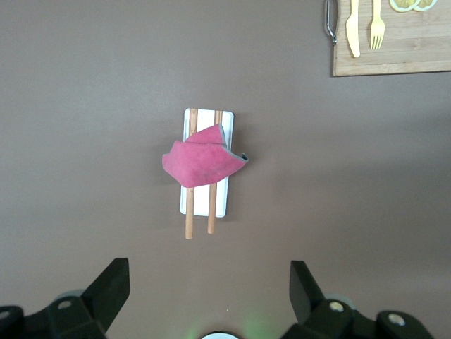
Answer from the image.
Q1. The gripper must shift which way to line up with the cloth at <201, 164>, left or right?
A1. The cloth at <201, 164> is positioned to the gripper's left.

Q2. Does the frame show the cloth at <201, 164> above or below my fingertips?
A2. The cloth at <201, 164> appears above the fingertips in the frame.

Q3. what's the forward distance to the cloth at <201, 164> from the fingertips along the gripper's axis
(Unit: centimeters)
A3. Looking down the gripper's axis, the fingertips are behind the cloth at <201, 164> by 32 cm.

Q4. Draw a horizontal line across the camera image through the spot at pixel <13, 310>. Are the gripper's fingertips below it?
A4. No.

